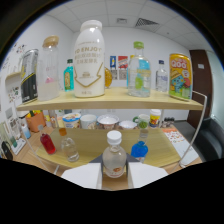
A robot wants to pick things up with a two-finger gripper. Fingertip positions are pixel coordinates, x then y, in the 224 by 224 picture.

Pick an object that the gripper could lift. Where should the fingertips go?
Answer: [[57, 144], [75, 137]]

